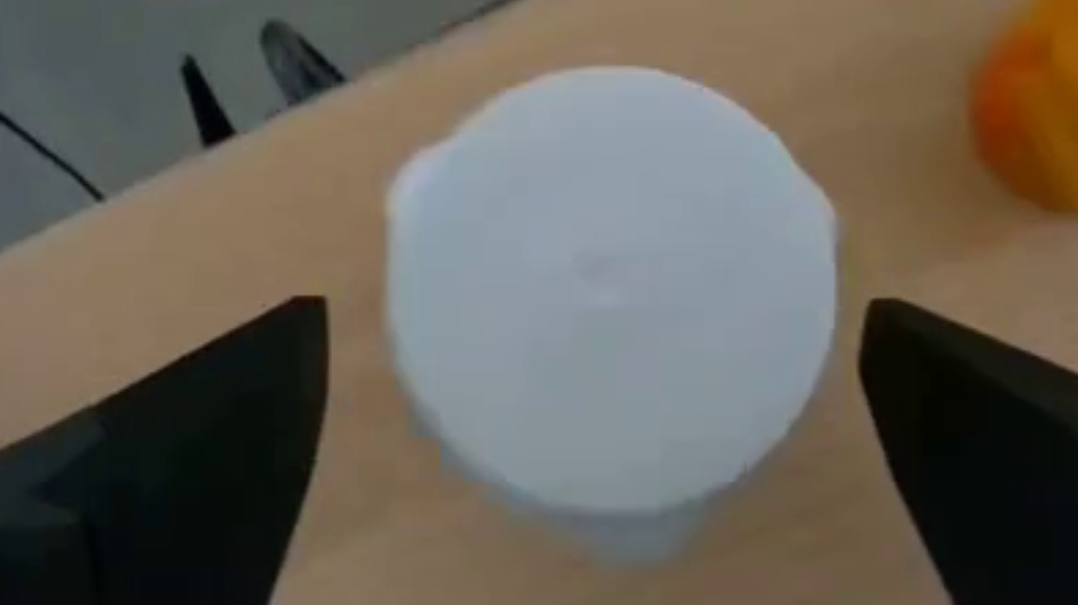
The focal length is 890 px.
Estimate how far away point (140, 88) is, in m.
1.34
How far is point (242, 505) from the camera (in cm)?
8.0
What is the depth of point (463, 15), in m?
1.27
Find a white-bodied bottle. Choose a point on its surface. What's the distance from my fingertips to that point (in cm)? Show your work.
Where the fingertips would meet: pixel (616, 348), depth ~ 11.0 cm
White-bodied bottle: pixel (608, 297), depth ~ 7.7 cm
Ahead = object depth - fingertip depth = 7.7 - 11.0 = -3.3 cm
Right of the fingertips ~ -0.4 cm
Down from the fingertips ~ -1.0 cm
Total distance = sqrt(ahead**2 + right**2 + down**2) = sqrt((-3.3)**2 + (-0.4)**2 + (-1.0)**2) = 3.5 cm
